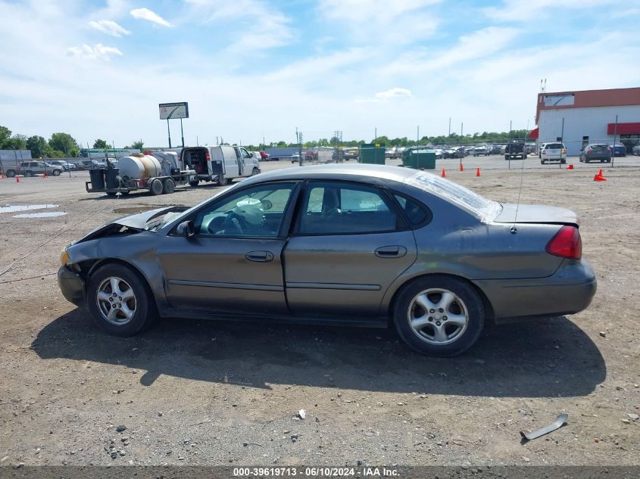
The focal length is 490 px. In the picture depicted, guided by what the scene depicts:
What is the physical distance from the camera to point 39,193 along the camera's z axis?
22.8m

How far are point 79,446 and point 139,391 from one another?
2.19ft

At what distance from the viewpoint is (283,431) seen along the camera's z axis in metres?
3.08

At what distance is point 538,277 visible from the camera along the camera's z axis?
3.74m

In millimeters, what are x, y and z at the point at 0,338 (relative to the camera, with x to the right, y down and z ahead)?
(-3051, 947, 4641)

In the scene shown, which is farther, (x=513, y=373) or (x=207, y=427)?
(x=513, y=373)

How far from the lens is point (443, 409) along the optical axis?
3270 millimetres

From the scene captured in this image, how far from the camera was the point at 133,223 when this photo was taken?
4758 millimetres

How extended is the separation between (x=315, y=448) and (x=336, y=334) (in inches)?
66.3

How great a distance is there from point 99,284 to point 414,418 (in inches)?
123

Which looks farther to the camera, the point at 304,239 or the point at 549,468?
the point at 304,239

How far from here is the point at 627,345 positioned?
4133mm

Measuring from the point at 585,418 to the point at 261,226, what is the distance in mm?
2816

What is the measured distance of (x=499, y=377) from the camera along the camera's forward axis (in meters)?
3.67

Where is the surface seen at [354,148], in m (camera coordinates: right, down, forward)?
(3.81, -10.17, 54.41)

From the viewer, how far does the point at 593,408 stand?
10.6ft

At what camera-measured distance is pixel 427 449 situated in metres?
2.86

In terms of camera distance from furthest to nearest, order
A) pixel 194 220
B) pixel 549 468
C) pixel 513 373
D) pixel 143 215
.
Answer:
pixel 143 215, pixel 194 220, pixel 513 373, pixel 549 468

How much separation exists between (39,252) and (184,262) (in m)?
5.54

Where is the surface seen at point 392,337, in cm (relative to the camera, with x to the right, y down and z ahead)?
(66, 90, 443)

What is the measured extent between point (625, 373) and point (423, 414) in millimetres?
1683

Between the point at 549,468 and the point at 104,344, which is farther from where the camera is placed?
the point at 104,344

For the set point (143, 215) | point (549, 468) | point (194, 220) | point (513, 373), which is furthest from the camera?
point (143, 215)
